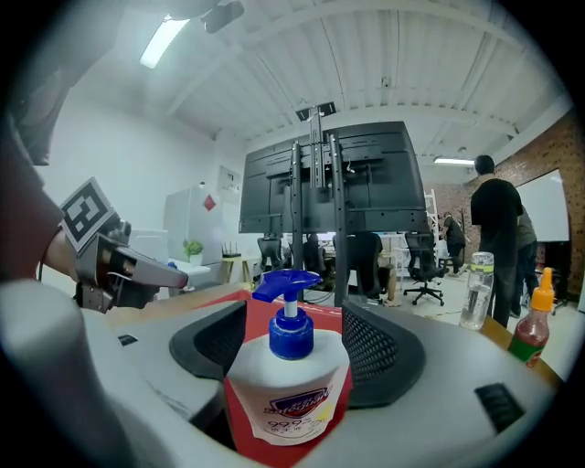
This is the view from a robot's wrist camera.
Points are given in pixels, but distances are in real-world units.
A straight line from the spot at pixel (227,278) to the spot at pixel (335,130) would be 2.14 meters long.
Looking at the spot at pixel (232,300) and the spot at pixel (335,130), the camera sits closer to the spot at pixel (232,300).
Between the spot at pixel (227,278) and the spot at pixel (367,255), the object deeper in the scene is the spot at pixel (227,278).
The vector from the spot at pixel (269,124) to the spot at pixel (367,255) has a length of 2.67 meters.
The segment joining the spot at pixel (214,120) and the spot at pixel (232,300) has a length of 2.83 meters.
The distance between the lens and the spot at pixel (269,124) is 2.16 meters.
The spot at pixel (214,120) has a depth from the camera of 1.83 meters.
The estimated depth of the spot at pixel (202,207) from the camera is 1.39 meters.
